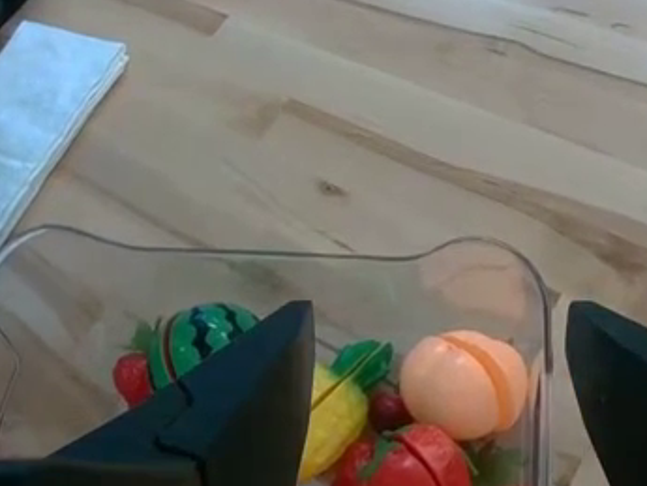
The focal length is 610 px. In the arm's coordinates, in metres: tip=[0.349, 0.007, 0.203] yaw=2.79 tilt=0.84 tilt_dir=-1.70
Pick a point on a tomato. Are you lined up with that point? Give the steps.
Tomato: at (415, 477)
Where the gripper would land if lowered vertically: (528, 451)
Offset right in the picture ≈ -0.043 m
Offset up in the picture ≈ -0.014 m
Picture right, in the arm's axes = (cos(yaw), sin(yaw)) = (cos(2.79), sin(2.79)) = (-0.939, 0.344)
Picture up, in the arm's axes = (-sin(yaw), cos(yaw)) = (-0.344, -0.939)
Move = offset right × picture right + offset up × picture up = -0.043 × (-0.939, 0.344) + (-0.014) × (-0.344, -0.939) = (0.045, -0.002) m
New position = tip + move = (0.349, 0.007) + (0.045, -0.002) = (0.394, 0.005) m
Length of the move = √(0.045² + (-0.002)²) = 0.045 m
Lined up (within 0.02 m)? 0.045 ≥ 0.02, so no
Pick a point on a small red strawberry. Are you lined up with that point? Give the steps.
Small red strawberry: at (357, 456)
Where the gripper would land if lowered vertically: (528, 451)
Offset right in the picture ≈ -0.075 m
Offset up in the picture ≈ -0.004 m
Picture right, in the arm's axes = (cos(yaw), sin(yaw)) = (cos(2.79), sin(2.79)) = (-0.939, 0.344)
Picture up, in the arm's axes = (-sin(yaw), cos(yaw)) = (-0.344, -0.939)
Move = offset right × picture right + offset up × picture up = -0.075 × (-0.939, 0.344) + (-0.004) × (-0.344, -0.939) = (0.072, -0.022) m
New position = tip + move = (0.349, 0.007) + (0.072, -0.022) = (0.421, -0.015) m
Length of the move = √(0.072² + (-0.022)²) = 0.075 m
Lined up (within 0.02 m)? 0.075 ≥ 0.02, so no
